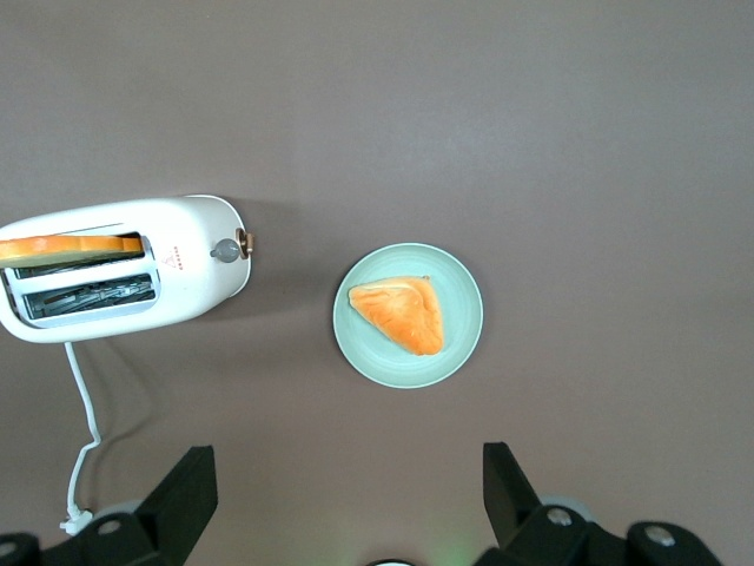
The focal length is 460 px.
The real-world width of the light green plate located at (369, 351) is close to 20.1 cm.
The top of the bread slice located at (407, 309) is 4.3 cm above the table.
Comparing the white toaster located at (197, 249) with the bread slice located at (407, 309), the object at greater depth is the bread slice.
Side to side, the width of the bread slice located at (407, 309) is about 10.0 cm.
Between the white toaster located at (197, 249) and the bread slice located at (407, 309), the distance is 26.4 cm.
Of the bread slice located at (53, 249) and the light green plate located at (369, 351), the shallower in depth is the bread slice.
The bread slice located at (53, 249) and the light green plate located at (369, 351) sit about 37.9 cm from each other.
